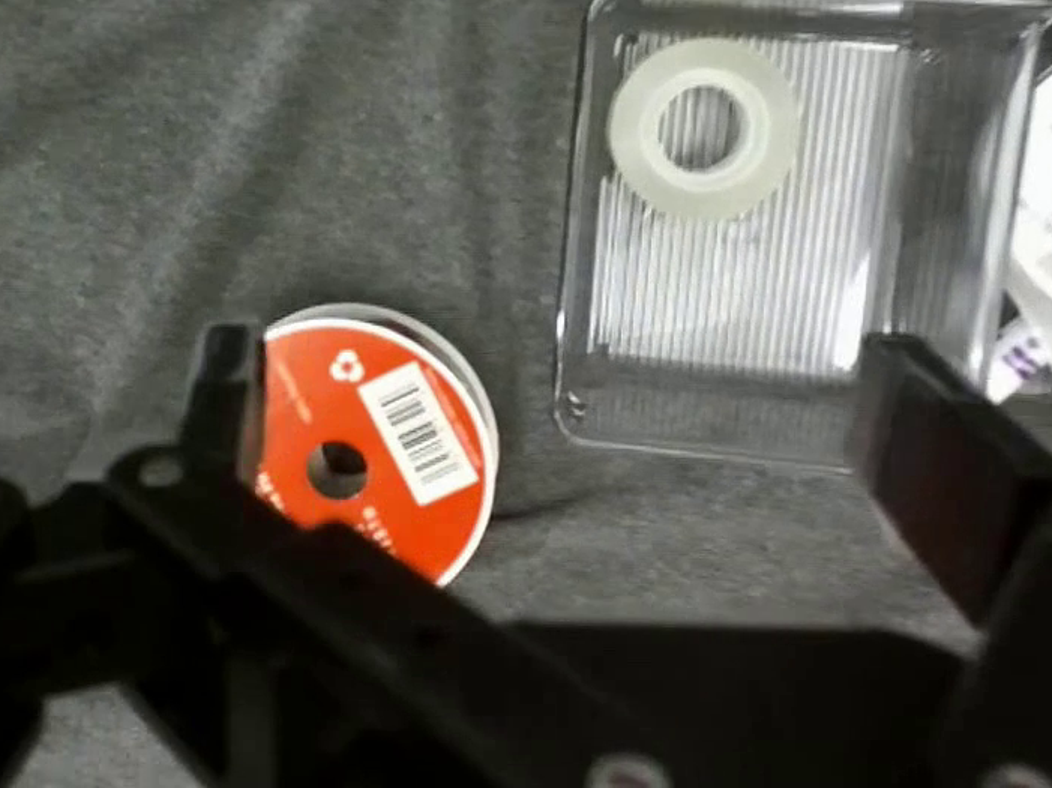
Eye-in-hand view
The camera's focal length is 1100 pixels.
Width of the tape roll please. Use a full sentence.
The real width of the tape roll is roughly 5.9 cm.
Tell me the distance from the viewpoint to the tape roll. Use a full sentence.
From where the picture was taken, the tape roll is about 34.7 cm away.
